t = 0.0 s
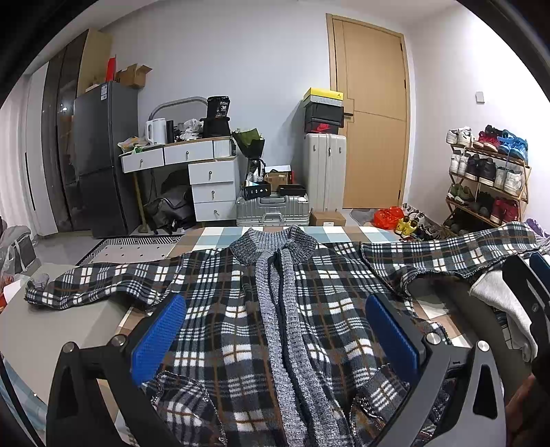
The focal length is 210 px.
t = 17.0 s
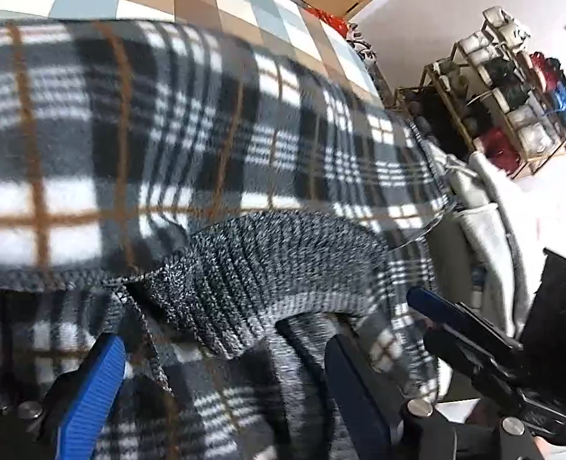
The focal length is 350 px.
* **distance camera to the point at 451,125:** 1396 millimeters
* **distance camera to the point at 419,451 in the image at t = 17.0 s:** 66 millimeters
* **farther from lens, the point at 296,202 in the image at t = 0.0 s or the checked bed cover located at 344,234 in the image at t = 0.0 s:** the point at 296,202 in the image at t = 0.0 s
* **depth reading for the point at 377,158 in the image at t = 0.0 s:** 1750 millimeters
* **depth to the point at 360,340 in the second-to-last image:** 210 millimeters
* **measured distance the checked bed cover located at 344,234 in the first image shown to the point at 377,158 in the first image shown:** 1642 millimeters
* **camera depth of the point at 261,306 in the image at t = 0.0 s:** 268 millimeters
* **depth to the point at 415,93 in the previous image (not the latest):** 1445 millimeters
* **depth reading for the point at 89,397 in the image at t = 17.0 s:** 81 millimeters
